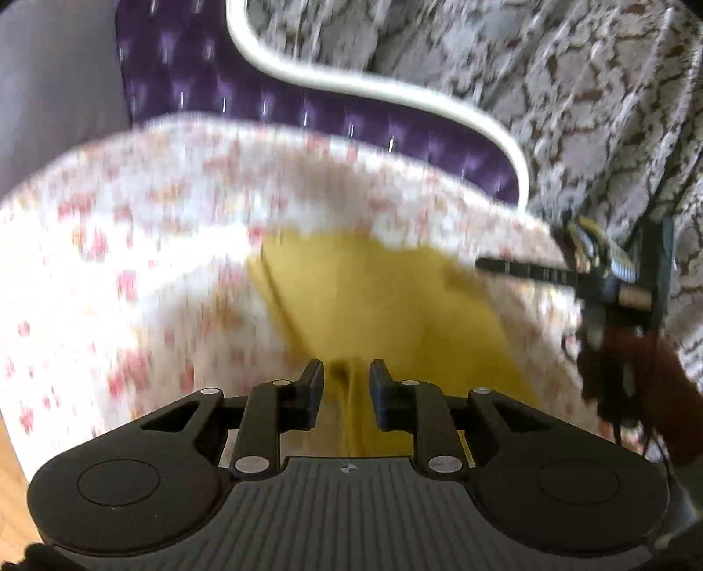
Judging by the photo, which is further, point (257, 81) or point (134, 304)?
point (257, 81)

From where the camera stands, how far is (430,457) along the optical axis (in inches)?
2.44

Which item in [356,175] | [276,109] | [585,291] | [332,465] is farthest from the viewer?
[276,109]

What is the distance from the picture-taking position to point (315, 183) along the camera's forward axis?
1.497 feet

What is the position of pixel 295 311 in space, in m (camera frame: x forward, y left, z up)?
(0.254, 0.040, -0.014)

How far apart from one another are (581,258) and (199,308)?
2.559ft

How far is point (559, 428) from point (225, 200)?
385 mm

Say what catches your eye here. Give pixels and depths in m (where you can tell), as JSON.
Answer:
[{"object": "yellow knit garment", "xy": [385, 307]}, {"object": "floral bedspread", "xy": [132, 245], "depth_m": 0.271}]

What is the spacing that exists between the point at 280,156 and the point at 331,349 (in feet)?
1.27

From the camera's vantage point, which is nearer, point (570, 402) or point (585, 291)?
point (585, 291)

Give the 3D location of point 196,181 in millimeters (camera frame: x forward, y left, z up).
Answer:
(381, 197, 146)

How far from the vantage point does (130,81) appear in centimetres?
46.1

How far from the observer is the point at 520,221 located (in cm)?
71.5

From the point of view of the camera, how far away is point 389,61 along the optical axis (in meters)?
0.59

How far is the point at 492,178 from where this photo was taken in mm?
700

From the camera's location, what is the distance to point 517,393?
254 millimetres

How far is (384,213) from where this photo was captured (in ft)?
1.50

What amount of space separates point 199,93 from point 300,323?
0.60 meters
